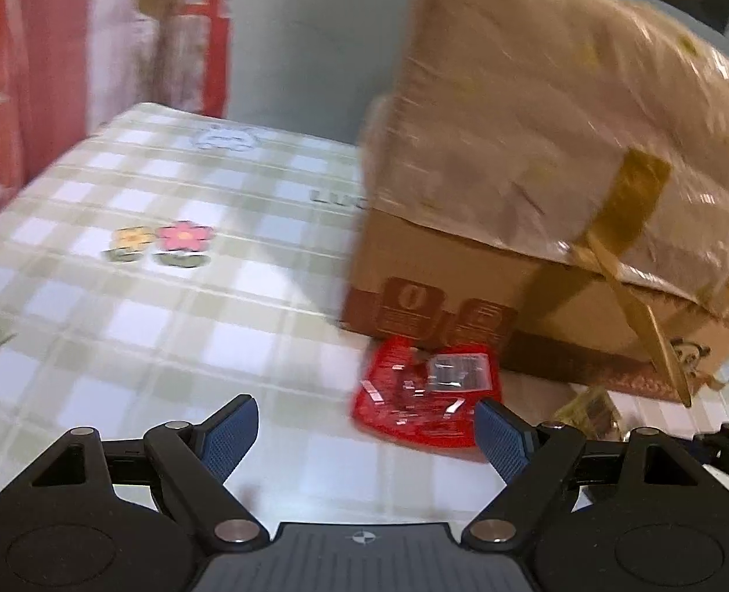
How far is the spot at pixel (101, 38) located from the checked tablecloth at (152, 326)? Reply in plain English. ~0.386 m
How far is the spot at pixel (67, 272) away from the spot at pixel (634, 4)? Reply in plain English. approx 0.349 m
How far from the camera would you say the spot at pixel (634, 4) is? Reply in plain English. Looks like 0.122 m.
